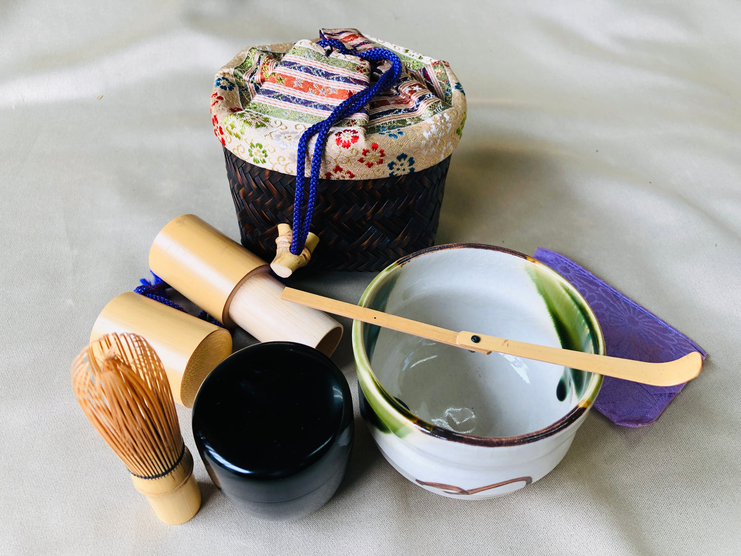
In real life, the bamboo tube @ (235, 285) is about 10.2 centimeters long.
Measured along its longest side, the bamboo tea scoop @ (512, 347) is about 16.9 centimeters.
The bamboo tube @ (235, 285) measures 3.4 centimeters across.
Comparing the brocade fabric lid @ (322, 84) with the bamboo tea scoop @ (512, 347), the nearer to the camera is the bamboo tea scoop.
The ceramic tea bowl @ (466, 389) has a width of 11.0 centimeters.
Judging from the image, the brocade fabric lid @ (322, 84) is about 12.4 centimeters long.
